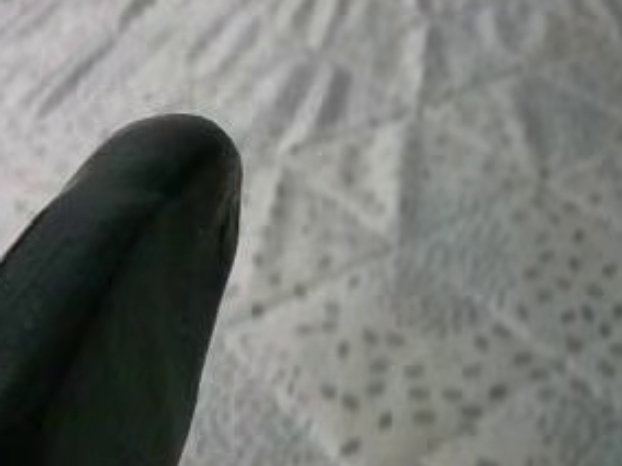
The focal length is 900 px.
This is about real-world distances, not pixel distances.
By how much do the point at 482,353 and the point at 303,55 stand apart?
29.4cm

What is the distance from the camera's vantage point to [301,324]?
39.6 centimetres

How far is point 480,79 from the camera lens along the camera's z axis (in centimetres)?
57.7

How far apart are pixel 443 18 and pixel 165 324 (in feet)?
1.991

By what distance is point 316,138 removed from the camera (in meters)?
0.519

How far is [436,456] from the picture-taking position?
13.27 inches

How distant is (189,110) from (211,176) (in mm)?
462

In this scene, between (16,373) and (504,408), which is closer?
(16,373)

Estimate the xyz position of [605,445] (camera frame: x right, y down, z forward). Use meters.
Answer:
(0.112, 0.081, 0.337)

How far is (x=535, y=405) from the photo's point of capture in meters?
0.353

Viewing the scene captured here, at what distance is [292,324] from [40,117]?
23.4 centimetres

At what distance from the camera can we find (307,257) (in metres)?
0.432

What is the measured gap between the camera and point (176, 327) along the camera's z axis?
0.290 feet

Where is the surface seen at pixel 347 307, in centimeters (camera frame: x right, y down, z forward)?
(1.7, 3.2, 40.3)

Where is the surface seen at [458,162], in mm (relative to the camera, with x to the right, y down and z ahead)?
(83, -39, 495)

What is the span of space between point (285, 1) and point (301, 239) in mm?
299

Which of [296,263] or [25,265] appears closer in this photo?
[25,265]

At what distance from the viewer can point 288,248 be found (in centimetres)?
43.7

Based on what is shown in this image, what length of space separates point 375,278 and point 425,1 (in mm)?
340

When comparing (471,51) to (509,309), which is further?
(471,51)

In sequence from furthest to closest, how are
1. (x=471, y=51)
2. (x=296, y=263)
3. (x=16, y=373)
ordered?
(x=471, y=51)
(x=296, y=263)
(x=16, y=373)

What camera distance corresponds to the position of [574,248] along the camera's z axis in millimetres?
431

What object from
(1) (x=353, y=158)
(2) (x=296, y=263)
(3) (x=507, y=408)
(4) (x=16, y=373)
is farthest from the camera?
(1) (x=353, y=158)
